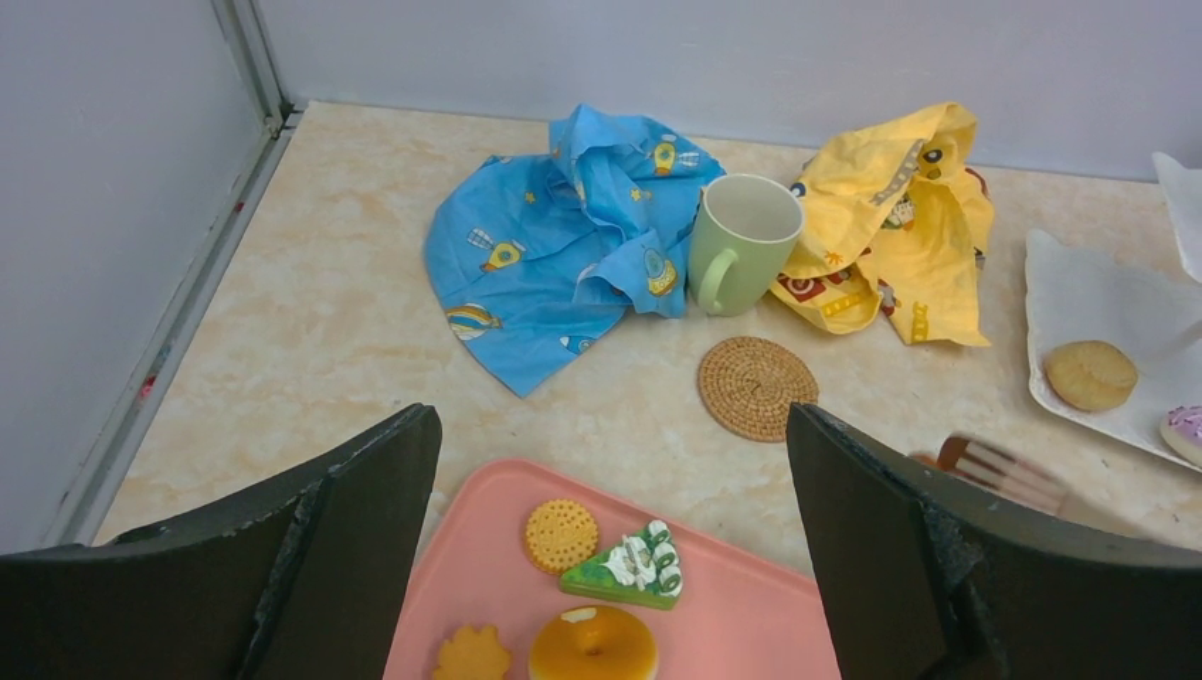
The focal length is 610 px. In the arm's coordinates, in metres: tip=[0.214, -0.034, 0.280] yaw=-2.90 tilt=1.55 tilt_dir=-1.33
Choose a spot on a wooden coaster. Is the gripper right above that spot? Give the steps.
Wooden coaster: at (753, 376)
Going straight down, the gripper lands at: (560, 644)
Gap right in the picture ≈ 0.146 m
Gap up in the picture ≈ 0.214 m
Picture right, in the arm's axes = (cos(yaw), sin(yaw)) = (cos(-2.90), sin(-2.90)) = (-0.971, -0.239)
Picture up, in the arm's axes = (-sin(yaw), cos(yaw)) = (0.239, -0.971)
Move = gap right * picture right + gap up * picture up = 0.146 * (-0.971, -0.239) + 0.214 * (0.239, -0.971) = (-0.091, -0.243) m
Goal = tip + move = (0.214, -0.034) + (-0.091, -0.243) = (0.123, -0.277) m
Length of the move = sqrt((-0.091)^2 + (-0.243)^2) = 0.259 m
Lined up (within 0.02 m)? 0.259 >= 0.02, so no
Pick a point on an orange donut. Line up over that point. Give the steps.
Orange donut: at (594, 643)
Going straight down, the gripper lands at: (560, 644)
Gap right in the picture ≈ 0.019 m
Gap up in the picture ≈ 0.002 m
Picture right, in the arm's axes = (cos(yaw), sin(yaw)) = (cos(-2.90), sin(-2.90)) = (-0.971, -0.239)
Picture up, in the arm's axes = (-sin(yaw), cos(yaw)) = (0.239, -0.971)
Move = gap right * picture right + gap up * picture up = 0.019 * (-0.971, -0.239) + 0.002 * (0.239, -0.971) = (-0.018, -0.006) m
Goal = tip + move = (0.214, -0.034) + (-0.018, -0.006) = (0.196, -0.040) m
Length of the move = sqrt((-0.018)^2 + (-0.006)^2) = 0.019 m
Lined up to begin with (within 0.02 m)? 0.019 < 0.02, so yes
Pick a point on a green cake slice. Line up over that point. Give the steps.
Green cake slice: at (632, 573)
Going straight down, the gripper lands at: (560, 644)
Gap right in the picture ≈ 0.040 m
Gap up in the picture ≈ 0.042 m
Picture right, in the arm's axes = (cos(yaw), sin(yaw)) = (cos(-2.90), sin(-2.90)) = (-0.971, -0.239)
Picture up, in the arm's axes = (-sin(yaw), cos(yaw)) = (0.239, -0.971)
Move = gap right * picture right + gap up * picture up = 0.040 * (-0.971, -0.239) + 0.042 * (0.239, -0.971) = (-0.029, -0.050) m
Goal = tip + move = (0.214, -0.034) + (-0.029, -0.050) = (0.185, -0.084) m
Length of the move = sqrt((-0.029)^2 + (-0.050)^2) = 0.058 m
Lined up to begin with (within 0.02 m)? 0.058 >= 0.02, so no
